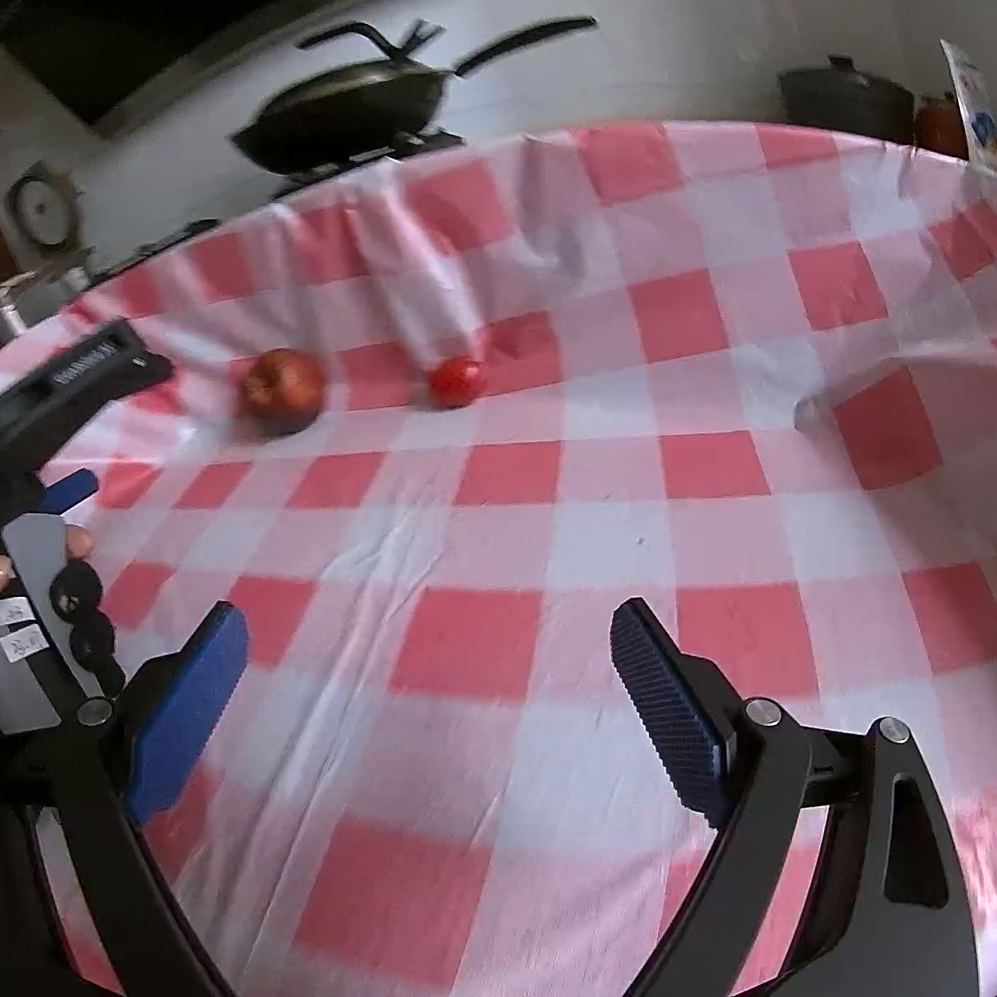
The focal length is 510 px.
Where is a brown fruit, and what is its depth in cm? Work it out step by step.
Pixel: (283, 384)
Opposite edges: (284, 349), (284, 434)
Size in pixels = 434 - 349 = 85 px
Physical size ~ 6.5 cm
Depth = focal length * physical size / size in pixels = 510 * 6.5 / 85 = 39.0 cm
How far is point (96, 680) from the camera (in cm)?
14.7
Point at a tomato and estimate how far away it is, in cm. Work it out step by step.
Pixel: (458, 380)
Opposite edges: (429, 389), (485, 375)
Size in pixels = sqrt((485 - 429)**2 + (389 - 375)**2) = 58 px
Physical size ~ 4.0 cm
Depth = focal length * physical size / size in pixels = 510 * 4.0 / 58 = 35.2 cm
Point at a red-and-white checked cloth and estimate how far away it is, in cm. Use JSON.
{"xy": [789, 399], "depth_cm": 24.5}
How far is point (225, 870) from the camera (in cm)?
13.6
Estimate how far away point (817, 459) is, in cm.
21.7
